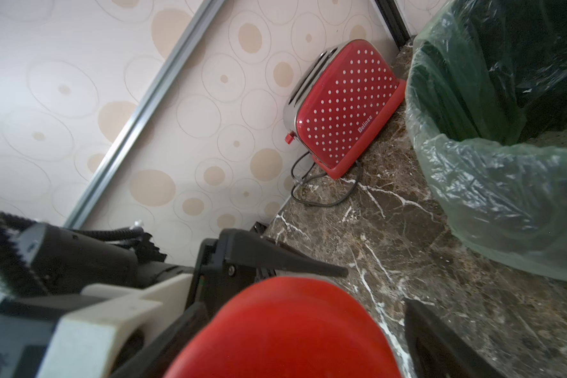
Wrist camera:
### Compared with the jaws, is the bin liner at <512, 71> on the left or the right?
Right

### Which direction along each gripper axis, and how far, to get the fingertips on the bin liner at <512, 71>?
Right by 0.212 m, up by 0.092 m, forward by 0.188 m

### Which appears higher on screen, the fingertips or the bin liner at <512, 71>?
The bin liner at <512, 71>

